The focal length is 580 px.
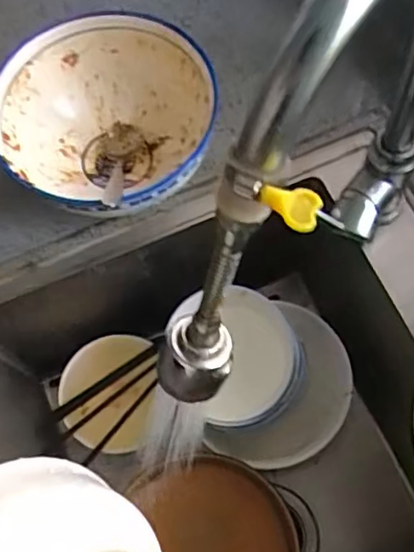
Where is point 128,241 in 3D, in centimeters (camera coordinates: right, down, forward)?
(-7.1, -3.0, 53.1)

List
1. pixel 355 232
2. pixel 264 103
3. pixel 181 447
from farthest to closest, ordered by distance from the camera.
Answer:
pixel 181 447 > pixel 355 232 > pixel 264 103

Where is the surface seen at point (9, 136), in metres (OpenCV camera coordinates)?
(-0.163, -0.114, 0.499)

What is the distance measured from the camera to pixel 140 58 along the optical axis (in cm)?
54.1

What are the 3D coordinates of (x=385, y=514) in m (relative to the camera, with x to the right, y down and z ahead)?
(0.210, 0.280, 0.659)

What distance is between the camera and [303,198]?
0.843 ft

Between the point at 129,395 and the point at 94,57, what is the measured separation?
1.067 feet

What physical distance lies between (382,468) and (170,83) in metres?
0.47

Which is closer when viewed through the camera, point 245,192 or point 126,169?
point 245,192

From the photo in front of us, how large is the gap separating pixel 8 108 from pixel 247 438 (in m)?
0.38

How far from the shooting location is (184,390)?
15.47 inches

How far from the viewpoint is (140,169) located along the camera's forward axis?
55.2 centimetres

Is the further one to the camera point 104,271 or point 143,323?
point 143,323

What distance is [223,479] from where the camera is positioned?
21.01 inches

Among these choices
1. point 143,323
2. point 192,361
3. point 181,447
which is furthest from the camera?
point 143,323

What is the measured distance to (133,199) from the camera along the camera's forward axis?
45.1 centimetres

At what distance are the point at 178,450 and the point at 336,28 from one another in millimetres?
403

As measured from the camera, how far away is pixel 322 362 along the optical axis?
56.8cm

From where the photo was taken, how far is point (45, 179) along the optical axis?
0.53m

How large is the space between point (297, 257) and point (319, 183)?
0.653ft

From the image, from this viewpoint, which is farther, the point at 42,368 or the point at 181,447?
the point at 42,368

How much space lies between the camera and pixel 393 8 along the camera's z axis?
0.47 m

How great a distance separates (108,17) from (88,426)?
0.38 meters
